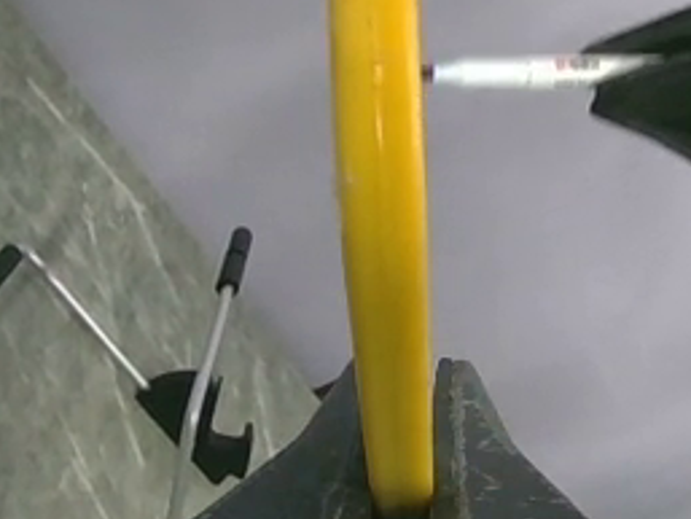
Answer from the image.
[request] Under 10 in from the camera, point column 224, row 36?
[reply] no
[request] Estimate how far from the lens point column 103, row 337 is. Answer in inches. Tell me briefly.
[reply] The camera depth at point column 103, row 337 is 22.0 in.
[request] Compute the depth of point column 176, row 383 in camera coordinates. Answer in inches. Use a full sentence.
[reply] In camera coordinates, point column 176, row 383 has a depth of 22.6 in.
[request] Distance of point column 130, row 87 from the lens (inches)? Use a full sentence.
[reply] The range from the camera to point column 130, row 87 is 27.0 in.
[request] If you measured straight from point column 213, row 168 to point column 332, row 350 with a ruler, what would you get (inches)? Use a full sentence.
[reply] Measured in 3D, the distance from point column 213, row 168 to point column 332, row 350 is 6.5 in.
